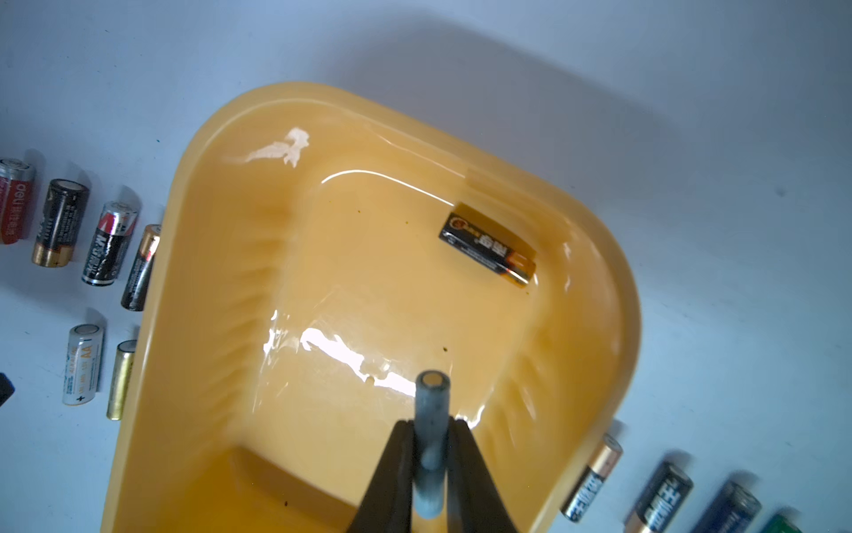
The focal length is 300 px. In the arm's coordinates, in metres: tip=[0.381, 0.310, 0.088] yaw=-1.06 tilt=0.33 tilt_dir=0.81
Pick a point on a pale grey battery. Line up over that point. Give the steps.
Pale grey battery: at (87, 334)
Going straight down, the gripper lands at: (427, 435)
Gap right in the image ≈ -0.217 m
Gap up in the image ≈ -0.006 m (measured parallel to the ground, though from here the point appears above the landing spot)
Image right, in the arm's axes = (cos(yaw), sin(yaw)) = (cos(-1.06), sin(-1.06)) = (0.489, -0.872)
Image up, in the arm's axes = (-sin(yaw), cos(yaw)) = (0.872, 0.489)
Move = gap right × image right + gap up × image up = -0.217 × (0.489, -0.872) + (-0.006) × (0.872, 0.489) = (-0.111, 0.186) m
Target = tip + move = (0.381, 0.310) + (-0.111, 0.186) = (0.270, 0.496) m
Distance to move = √((-0.111)² + 0.186²) = 0.217 m
Lined up before the move (within 0.02 m)? 0.217 ≥ 0.02, so no
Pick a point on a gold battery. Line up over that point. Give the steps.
Gold battery: at (125, 350)
Going straight down, the gripper lands at: (427, 435)
Gap right in the image ≈ -0.187 m
Gap up in the image ≈ -0.012 m (measured parallel to the ground, though from here the point appears above the landing spot)
Image right, in the arm's axes = (cos(yaw), sin(yaw)) = (cos(-1.06), sin(-1.06)) = (0.489, -0.872)
Image up, in the arm's axes = (-sin(yaw), cos(yaw)) = (0.872, 0.489)
Move = gap right × image right + gap up × image up = -0.187 × (0.489, -0.872) + (-0.012) × (0.872, 0.489) = (-0.102, 0.157) m
Target = tip + move = (0.381, 0.310) + (-0.102, 0.157) = (0.279, 0.467) m
Distance to move = √((-0.102)² + 0.157²) = 0.187 m
Lined up before the move (within 0.02 m)? 0.187 ≥ 0.02, so no
